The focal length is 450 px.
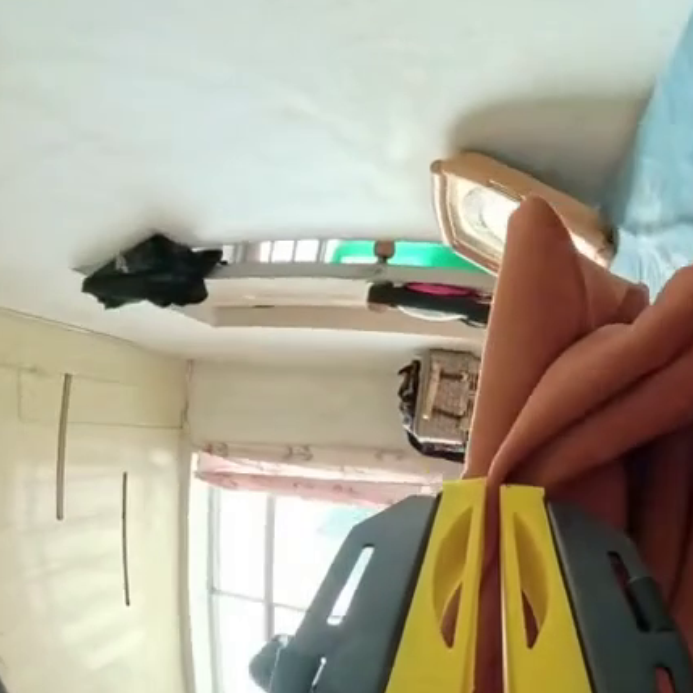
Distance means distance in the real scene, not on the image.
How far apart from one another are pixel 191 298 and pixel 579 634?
161.3 cm

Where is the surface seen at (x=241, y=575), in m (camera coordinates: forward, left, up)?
(3.700, 1.035, -1.924)

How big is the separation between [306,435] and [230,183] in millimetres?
2651

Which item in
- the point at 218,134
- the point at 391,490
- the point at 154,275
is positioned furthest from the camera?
the point at 391,490

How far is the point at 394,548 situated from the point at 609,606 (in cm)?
4.5

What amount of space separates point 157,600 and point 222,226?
313.0 cm

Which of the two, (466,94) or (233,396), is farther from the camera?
(233,396)

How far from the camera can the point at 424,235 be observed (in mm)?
1247

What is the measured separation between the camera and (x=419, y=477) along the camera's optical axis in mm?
3140

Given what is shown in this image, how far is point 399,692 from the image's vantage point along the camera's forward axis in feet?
0.183

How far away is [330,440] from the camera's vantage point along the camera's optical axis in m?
3.461

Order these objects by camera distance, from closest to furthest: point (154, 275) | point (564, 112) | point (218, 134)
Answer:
point (564, 112) < point (218, 134) < point (154, 275)

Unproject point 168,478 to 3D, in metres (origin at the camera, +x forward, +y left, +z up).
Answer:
(3.544, 1.483, -0.959)

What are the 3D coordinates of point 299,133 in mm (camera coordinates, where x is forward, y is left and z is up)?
(881, 109, 415)

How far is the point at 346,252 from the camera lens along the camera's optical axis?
1.503 meters

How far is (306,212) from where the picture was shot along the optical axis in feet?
4.058

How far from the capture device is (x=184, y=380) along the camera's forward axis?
3833 mm

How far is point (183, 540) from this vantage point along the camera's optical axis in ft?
11.683

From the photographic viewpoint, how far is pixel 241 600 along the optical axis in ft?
11.965

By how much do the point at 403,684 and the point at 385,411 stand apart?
3.332 meters

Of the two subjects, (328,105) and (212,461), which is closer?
(328,105)

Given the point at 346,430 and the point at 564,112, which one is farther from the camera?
the point at 346,430

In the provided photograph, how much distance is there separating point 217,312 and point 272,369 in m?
1.126
